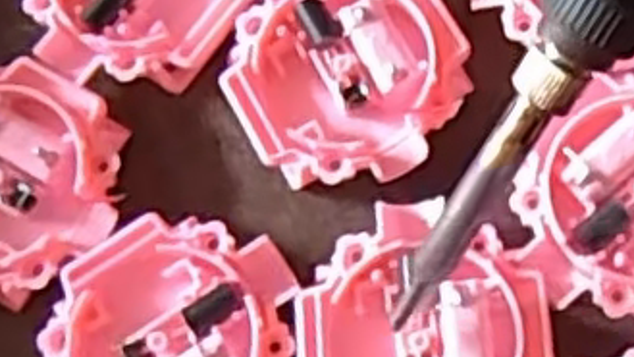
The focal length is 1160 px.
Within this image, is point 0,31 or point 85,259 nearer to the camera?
point 85,259

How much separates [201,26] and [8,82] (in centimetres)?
4.6

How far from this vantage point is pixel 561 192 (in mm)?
246

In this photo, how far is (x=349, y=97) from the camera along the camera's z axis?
10.18 inches

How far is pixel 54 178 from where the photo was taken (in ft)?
0.868

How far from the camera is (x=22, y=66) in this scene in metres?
0.273

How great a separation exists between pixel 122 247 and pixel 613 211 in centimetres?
10.6

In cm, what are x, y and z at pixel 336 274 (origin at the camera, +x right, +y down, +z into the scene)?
(0.4, 2.1, 25.2)

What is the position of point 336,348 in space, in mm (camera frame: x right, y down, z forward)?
(4, 35, 248)

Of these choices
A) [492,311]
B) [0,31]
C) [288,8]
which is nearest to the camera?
[492,311]

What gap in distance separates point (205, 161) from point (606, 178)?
0.092 meters

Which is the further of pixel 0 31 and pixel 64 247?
pixel 0 31

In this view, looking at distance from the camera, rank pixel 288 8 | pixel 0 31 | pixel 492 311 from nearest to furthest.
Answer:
1. pixel 492 311
2. pixel 288 8
3. pixel 0 31

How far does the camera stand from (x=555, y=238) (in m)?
0.245

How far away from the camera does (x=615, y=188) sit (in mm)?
244

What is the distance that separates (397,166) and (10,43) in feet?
0.343

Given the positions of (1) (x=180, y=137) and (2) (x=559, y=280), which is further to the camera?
(1) (x=180, y=137)

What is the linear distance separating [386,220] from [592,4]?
78 mm

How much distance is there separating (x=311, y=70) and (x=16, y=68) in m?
0.068

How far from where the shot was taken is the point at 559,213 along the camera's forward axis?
246mm

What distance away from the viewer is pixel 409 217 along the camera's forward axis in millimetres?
256

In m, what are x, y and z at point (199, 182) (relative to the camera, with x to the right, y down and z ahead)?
(-0.027, 0.001, 0.273)

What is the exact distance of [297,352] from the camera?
24.7cm
